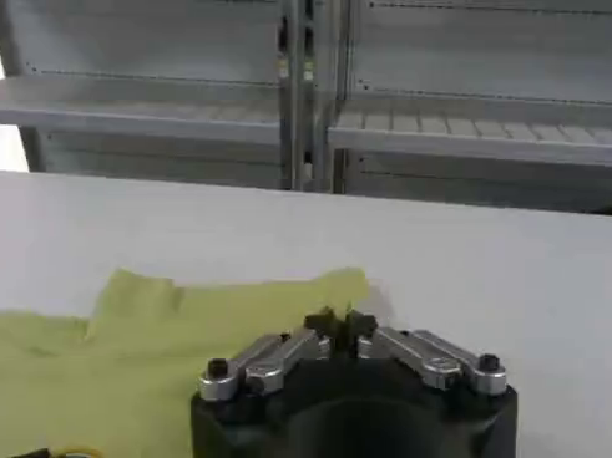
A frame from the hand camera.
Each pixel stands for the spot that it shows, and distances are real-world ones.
Euclidean distance the spot at [347, 122] to the spot at [429, 62] = 0.403 m
the spot at [542, 52] camera depth = 0.987 m
the spot at [244, 20] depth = 1.101 m
the spot at [347, 122] depth from viewpoint = 0.810 m
distance from the spot at [13, 54] to the spot at [201, 161] = 0.616 m
range the spot at [153, 112] to the spot at [244, 20] = 0.410 m
the spot at [201, 161] z-depth = 1.275 m
how much farther the spot at [13, 54] is than the spot at [153, 112] = 0.375 m
